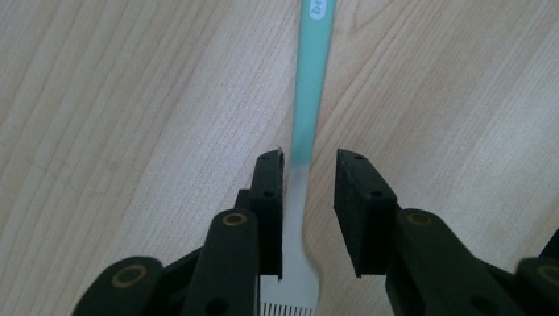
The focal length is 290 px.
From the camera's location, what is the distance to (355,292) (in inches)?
5.51

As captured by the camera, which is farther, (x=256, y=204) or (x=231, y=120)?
(x=231, y=120)

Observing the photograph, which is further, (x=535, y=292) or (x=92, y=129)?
(x=92, y=129)

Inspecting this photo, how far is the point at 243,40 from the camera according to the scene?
5.28 inches

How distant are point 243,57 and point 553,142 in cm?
14.8

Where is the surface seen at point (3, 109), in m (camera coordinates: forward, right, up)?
(0.142, -0.138, 0.024)

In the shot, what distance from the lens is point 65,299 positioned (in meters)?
0.148

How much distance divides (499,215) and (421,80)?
7.3cm

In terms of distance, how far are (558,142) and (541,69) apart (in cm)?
3.5

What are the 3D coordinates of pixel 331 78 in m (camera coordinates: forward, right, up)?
(0.134, 0.024, 0.037)

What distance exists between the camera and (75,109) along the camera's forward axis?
0.460 ft

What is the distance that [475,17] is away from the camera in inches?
5.06

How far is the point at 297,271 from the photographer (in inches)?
5.50

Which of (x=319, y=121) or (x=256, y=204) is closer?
(x=256, y=204)

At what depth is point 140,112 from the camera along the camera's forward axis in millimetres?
139

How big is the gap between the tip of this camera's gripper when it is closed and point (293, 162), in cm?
2.3

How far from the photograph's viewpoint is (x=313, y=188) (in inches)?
5.43

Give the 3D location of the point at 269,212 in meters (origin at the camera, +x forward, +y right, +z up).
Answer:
(0.074, -0.003, -0.014)

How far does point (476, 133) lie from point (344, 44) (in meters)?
0.074

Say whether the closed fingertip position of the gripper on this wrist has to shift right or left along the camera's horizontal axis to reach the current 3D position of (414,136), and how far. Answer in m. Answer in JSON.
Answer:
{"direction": "right", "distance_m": 0.053}

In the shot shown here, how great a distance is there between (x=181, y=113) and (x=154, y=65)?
2.6cm

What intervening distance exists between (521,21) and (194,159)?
163 millimetres

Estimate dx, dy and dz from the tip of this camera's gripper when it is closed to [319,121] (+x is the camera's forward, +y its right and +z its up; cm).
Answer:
(2.2, 0.9, 2.5)

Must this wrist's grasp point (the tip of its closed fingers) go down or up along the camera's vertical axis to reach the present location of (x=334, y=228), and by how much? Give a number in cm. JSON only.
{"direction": "down", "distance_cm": 2.7}

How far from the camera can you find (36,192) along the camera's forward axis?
0.474 ft
